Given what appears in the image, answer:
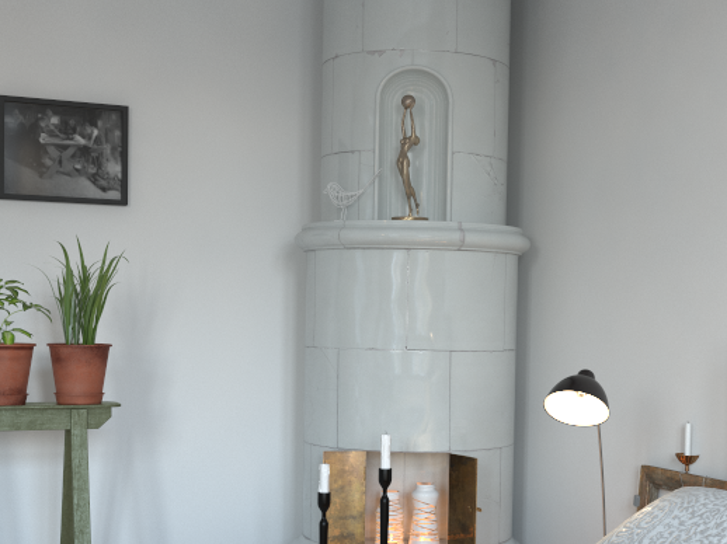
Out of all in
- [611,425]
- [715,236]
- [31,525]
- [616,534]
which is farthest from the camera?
[31,525]

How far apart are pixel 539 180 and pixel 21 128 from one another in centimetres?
171

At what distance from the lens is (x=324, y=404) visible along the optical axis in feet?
13.0

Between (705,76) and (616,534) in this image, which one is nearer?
(616,534)

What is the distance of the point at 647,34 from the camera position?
3.69 metres

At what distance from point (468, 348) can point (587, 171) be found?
69cm

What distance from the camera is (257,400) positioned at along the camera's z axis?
4.42 metres

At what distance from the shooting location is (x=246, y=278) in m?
4.41

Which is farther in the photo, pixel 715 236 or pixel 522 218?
pixel 522 218

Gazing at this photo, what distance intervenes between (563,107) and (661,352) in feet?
3.21

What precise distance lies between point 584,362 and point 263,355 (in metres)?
1.17

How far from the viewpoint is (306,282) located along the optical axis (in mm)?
4125

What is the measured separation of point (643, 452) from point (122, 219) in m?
1.89

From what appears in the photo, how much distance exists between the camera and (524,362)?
4296mm

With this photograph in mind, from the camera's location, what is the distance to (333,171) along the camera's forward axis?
159 inches

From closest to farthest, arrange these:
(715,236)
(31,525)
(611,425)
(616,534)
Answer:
(616,534)
(715,236)
(611,425)
(31,525)

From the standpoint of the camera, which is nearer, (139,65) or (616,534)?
(616,534)

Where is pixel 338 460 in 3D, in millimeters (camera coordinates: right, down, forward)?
(-76, 586, 3838)

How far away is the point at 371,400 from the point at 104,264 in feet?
2.98

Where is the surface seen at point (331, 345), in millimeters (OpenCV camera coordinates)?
(-99, 234, 3933)

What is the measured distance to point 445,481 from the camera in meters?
4.04

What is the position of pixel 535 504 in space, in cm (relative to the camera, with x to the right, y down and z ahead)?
(59, 79, 419)

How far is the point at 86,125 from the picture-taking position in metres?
4.20
